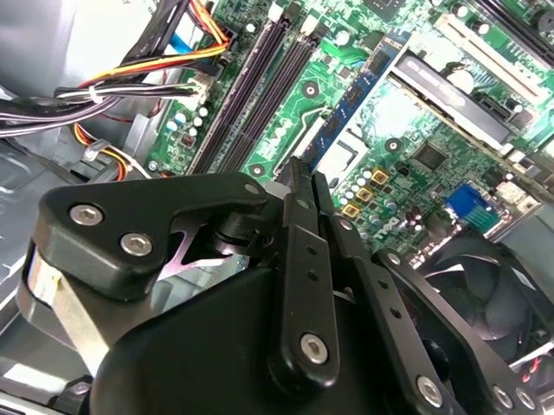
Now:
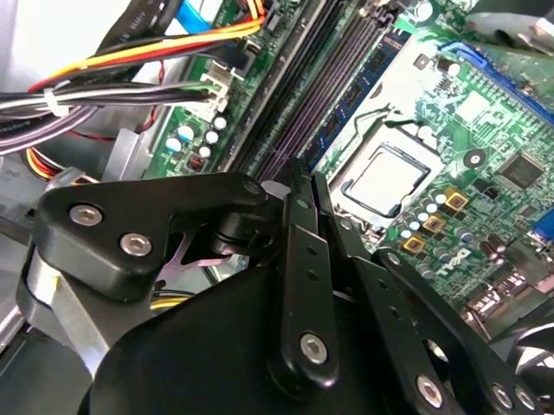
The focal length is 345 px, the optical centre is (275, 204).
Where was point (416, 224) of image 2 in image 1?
[351, 194]
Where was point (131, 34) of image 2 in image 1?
[140, 54]
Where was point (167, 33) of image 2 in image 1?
[164, 53]
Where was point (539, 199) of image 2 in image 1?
[448, 179]
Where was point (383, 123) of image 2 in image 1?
[320, 116]
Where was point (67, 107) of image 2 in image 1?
[101, 97]
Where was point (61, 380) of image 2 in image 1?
hidden
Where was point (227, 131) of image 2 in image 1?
[209, 118]
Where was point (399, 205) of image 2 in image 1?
[337, 178]
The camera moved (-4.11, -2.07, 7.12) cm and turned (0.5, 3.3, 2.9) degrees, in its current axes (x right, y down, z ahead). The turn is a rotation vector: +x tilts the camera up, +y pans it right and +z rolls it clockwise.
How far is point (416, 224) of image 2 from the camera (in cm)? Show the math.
Match in image 1: (351, 194)
Lens distortion: small
Corrected for the turn = (351, 194) rotated by (-0.5, -3.3, -2.9) degrees = (330, 194)
Disparity in x = 330 − 416 = -86 px
Pixels from centre = 330 − 275 = 55 px
Depth = (focal length × move right − pixels from centre × move ahead) / disparity = (345 × (-4.11) − 55 × 7.12) / (-86) = (-1417.95 − 391.6) / (-86) = -1809.55 / (-86) = 21.0 cm
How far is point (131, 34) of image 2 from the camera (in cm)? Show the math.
Match in image 1: (140, 54)
Lens distortion: small
Corrected for the turn = (140, 54) rotated by (-0.5, -3.3, -2.9) degrees = (110, 61)
Disparity in y = 61 − 34 = 27 px
Pixels from centre = 61 − 204 = -143 px
Depth = (focal length × move down − pixels from centre × move ahead) / disparity = (345 × (-2.07) − (-143) × 7.12) / 27 = (-714.15 − (-1018.16)) / 27 = 304.01 / 27 = 11.3 cm
